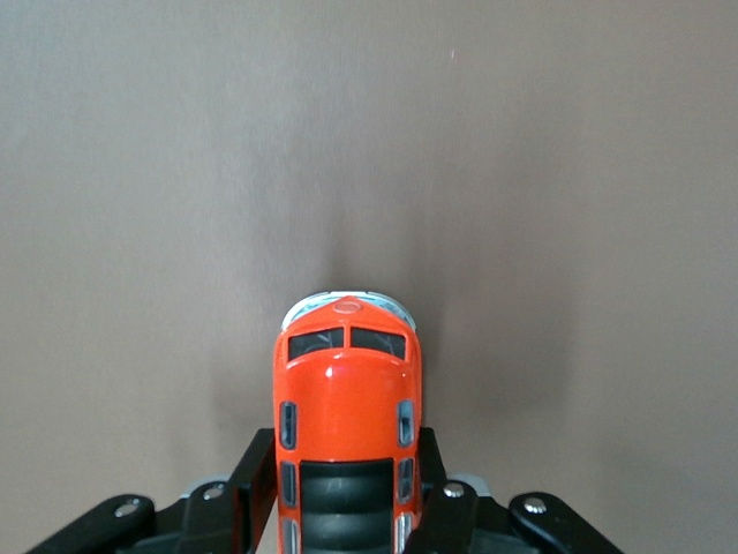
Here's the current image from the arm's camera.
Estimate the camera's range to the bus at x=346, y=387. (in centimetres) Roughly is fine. 12
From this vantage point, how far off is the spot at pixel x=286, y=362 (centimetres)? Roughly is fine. 13
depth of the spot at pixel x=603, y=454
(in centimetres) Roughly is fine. 18
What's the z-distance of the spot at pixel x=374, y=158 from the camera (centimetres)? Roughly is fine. 17
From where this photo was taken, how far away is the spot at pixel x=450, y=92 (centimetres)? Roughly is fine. 16
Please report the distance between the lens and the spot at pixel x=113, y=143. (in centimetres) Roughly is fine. 16
